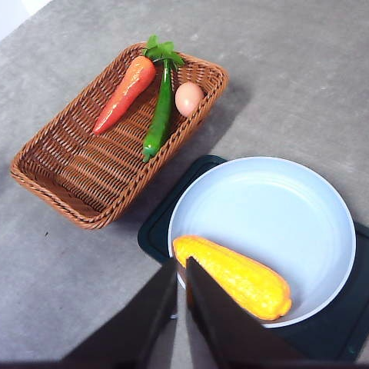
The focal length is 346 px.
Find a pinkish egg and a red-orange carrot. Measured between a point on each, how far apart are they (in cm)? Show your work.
Pinkish egg: pixel (189, 97), depth ≈ 49.2 cm
Red-orange carrot: pixel (125, 92), depth ≈ 52.3 cm
Difference in the image plane ≈ 9.8 cm
Depth difference = 52.3 − 49.2 = 3.1 cm
Total distance = √(difference in the image plane² + depth difference²) = √(9.8² + 3.1²) = 10.3 cm
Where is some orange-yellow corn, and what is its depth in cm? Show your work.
Location: (234, 276)
Edge pixels: (181, 237), (288, 310)
Size in pixels = √((288 − 181)² + (310 − 237)²) = 130 px
Actual size ≈ 13.1 cm
Depth = focal length × actual size / size in pixels = 346 × 13.1 / 130 = 34.9 cm
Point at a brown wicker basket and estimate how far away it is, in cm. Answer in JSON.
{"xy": [74, 153], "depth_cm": 53.2}
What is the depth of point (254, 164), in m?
0.432
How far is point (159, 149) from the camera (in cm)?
43.5
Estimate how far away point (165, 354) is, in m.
0.092
